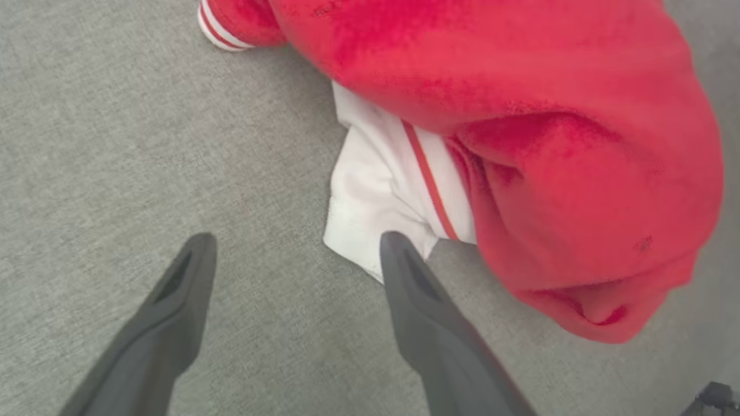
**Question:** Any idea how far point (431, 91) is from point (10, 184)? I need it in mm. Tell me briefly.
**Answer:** I'd say 169 millimeters.

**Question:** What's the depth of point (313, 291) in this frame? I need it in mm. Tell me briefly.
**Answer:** Looks like 167 millimeters.

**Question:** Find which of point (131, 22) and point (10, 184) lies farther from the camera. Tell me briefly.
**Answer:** My answer is point (131, 22).

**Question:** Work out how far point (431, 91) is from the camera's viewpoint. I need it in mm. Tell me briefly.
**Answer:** Roughly 134 millimeters.

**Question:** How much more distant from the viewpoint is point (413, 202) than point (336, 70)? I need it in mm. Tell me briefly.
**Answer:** By about 25 millimeters.

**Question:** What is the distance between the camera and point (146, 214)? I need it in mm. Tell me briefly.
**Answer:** Estimated at 159 millimeters.

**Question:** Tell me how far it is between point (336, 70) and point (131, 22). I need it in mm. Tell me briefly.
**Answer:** Roughly 121 millimeters.

